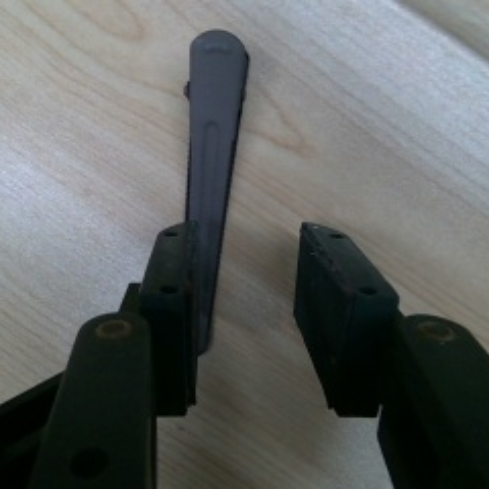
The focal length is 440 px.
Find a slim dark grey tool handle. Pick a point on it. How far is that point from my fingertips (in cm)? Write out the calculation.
Where the fingertips would meet: pixel (248, 270), depth ≈ 11.2 cm
Slim dark grey tool handle: pixel (219, 56), depth ≈ 9.6 cm
Ahead = object depth − fingertip depth = 9.6 − 11.2 = -1.6 cm
Right of the fingertips ≈ -0.8 cm
Down from the fingertips ≈ -4.7 cm
Total distance = √(ahead² + right² + down²) = √((-1.6)² + (-0.8)² + (-4.7)²) = 5.0 cm
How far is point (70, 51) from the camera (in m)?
0.111
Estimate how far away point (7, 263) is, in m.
0.119
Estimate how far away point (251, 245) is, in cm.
11.4
